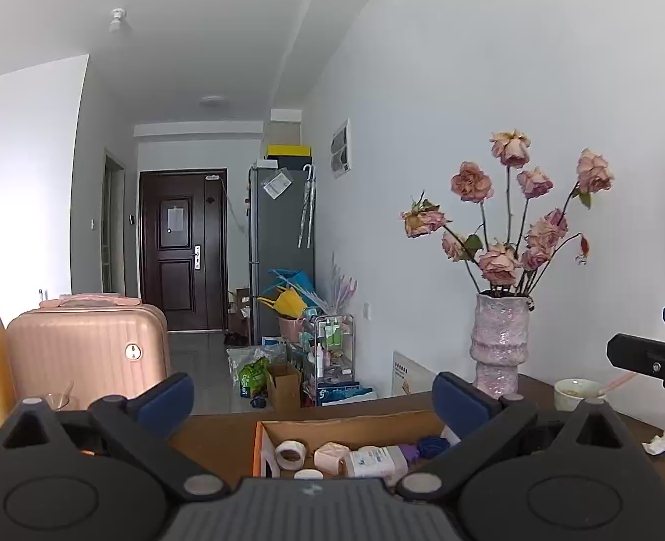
Work out how far the pink case at column 330, row 456 is from pixel column 95, row 397. I need it in m. Use a full sentence. Answer: The estimated distance from pixel column 95, row 397 to the pink case at column 330, row 456 is 0.39 meters.
At what distance from the camera does pixel column 338, row 278 appear? I need it in m. Use a full sentence. Answer: From the viewpoint of this photo, pixel column 338, row 278 is 2.62 meters away.
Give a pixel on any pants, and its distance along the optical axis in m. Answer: I'd need a view that shows the pants, and this one doesn't.
Where in the image can you see a white bottle? Answer: column 374, row 461
How far back from the lens is the tape roll at column 290, row 454? I need it in m. Use a full sentence. Answer: The distance between the lens and the tape roll at column 290, row 454 is 0.51 meters.
